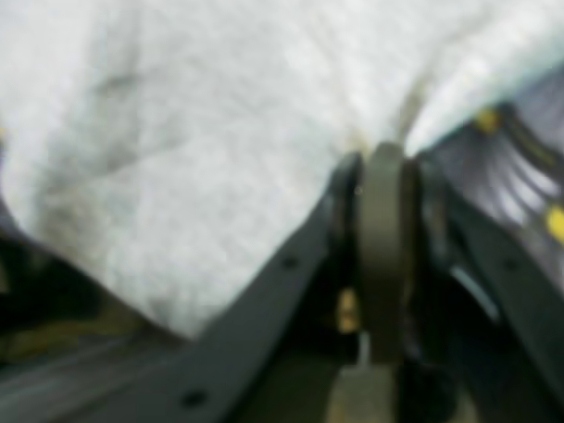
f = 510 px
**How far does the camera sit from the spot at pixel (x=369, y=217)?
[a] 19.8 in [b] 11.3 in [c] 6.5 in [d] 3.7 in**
[d]

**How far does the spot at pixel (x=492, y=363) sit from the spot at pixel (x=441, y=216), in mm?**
28 mm.

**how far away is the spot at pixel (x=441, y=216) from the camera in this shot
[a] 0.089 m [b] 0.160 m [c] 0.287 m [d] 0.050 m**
[a]

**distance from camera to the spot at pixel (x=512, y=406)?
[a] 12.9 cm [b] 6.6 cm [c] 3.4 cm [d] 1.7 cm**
[b]

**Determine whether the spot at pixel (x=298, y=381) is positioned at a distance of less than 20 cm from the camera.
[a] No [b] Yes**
[b]

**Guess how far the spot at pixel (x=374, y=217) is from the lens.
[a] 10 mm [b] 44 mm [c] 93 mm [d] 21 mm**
[c]

